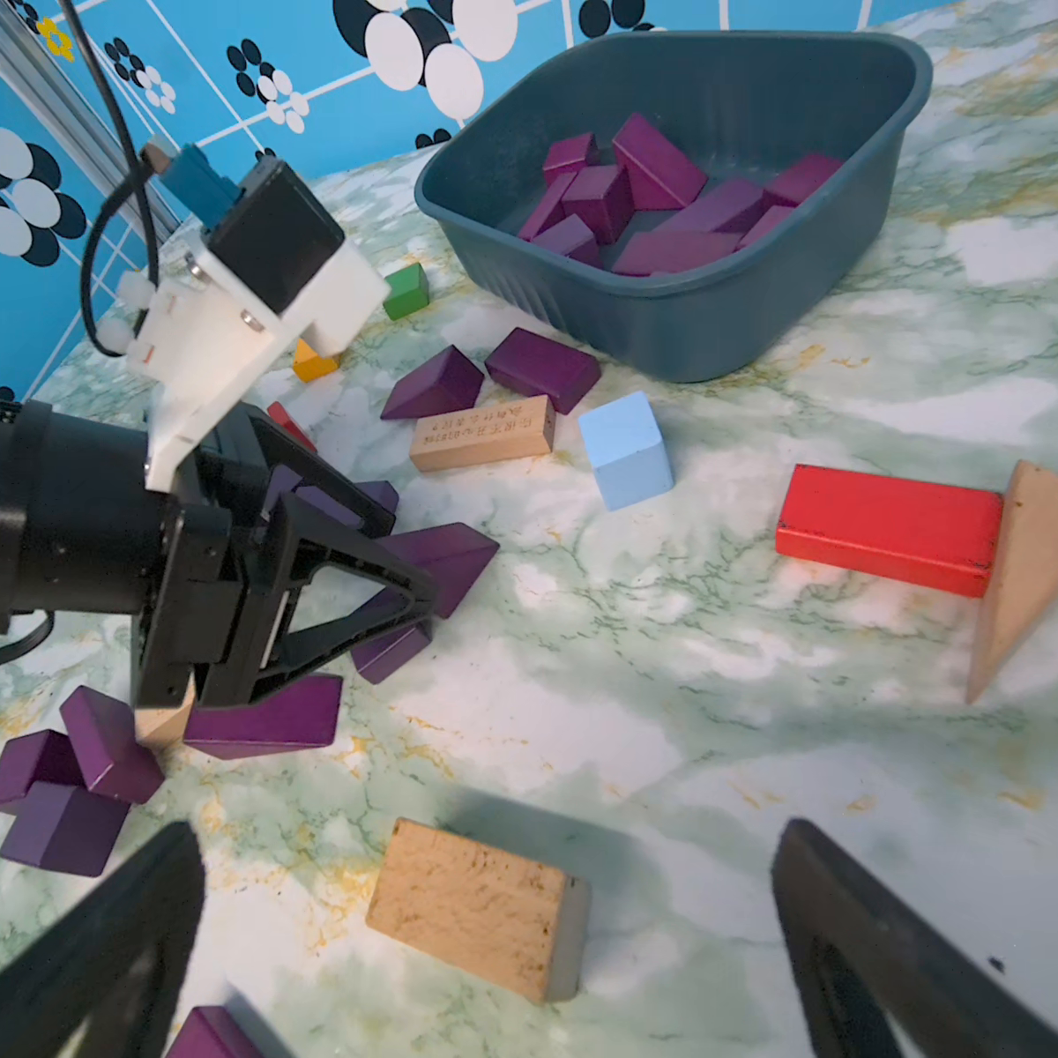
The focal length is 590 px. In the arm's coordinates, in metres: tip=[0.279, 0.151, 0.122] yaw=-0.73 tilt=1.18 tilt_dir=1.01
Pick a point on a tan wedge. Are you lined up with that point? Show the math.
Tan wedge: pixel (1039, 566)
Where the gripper would land if it went straight down: (610, 938)
Offset right in the picture ≈ 0.132 m
Offset up in the picture ≈ 0.073 m
Picture right, in the arm's axes = (cos(yaw), sin(yaw)) = (cos(-0.73), sin(-0.73)) = (0.745, -0.667)
Picture up, in the arm's axes = (-sin(yaw), cos(yaw)) = (0.667, 0.745)
Move = offset right * picture right + offset up * picture up = 0.132 * (0.745, -0.667) + 0.073 * (0.667, 0.745) = (0.147, -0.034) m
Goal = tip + move = (0.279, 0.151) + (0.147, -0.034) = (0.426, 0.117) m
Distance to move = sqrt(0.147^2 + (-0.034)^2) = 0.151 m
Lined up (within 0.02 m)? 0.151 >= 0.02, so no
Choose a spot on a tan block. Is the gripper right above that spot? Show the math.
Tan block: pixel (474, 907)
Where the gripper would land if it went straight down: (610, 938)
Offset right in the picture ≈ -0.032 m
Offset up in the picture ≈ 0.005 m
Picture right, in the arm's axes = (cos(yaw), sin(yaw)) = (cos(-0.73), sin(-0.73)) = (0.745, -0.667)
Picture up, in the arm's axes = (-sin(yaw), cos(yaw)) = (0.667, 0.745)
Move = offset right * picture right + offset up * picture up = -0.032 * (0.745, -0.667) + 0.005 * (0.667, 0.745) = (-0.021, 0.025) m
Goal = tip + move = (0.279, 0.151) + (-0.021, 0.025) = (0.258, 0.176) m
Distance to move = sqrt((-0.021)^2 + 0.025^2) = 0.033 m
Lined up (within 0.02 m)? 0.033 >= 0.02, so no
